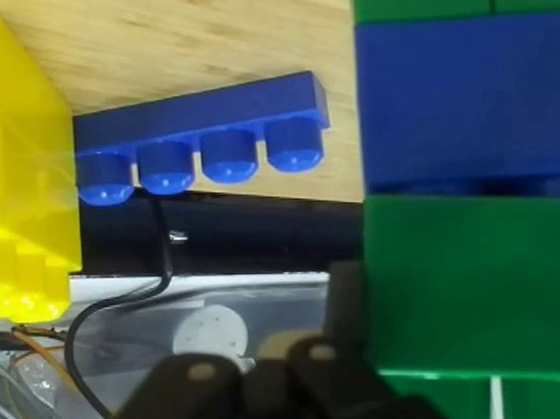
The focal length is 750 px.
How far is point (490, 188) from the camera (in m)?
0.172
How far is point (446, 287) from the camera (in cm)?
15.1
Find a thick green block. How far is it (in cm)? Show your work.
Pixel: (510, 280)
Endpoints: (512, 376), (514, 198)
Size in the image = √((514 − 512)² + (376 − 198)²) = 178 px
True size ≈ 3.6 cm
Distance = focal length × true size / size in the image = 750 × 3.6 / 178 = 15.2 cm
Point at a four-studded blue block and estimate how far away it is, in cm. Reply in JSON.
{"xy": [501, 97], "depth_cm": 17.0}
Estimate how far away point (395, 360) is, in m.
0.149
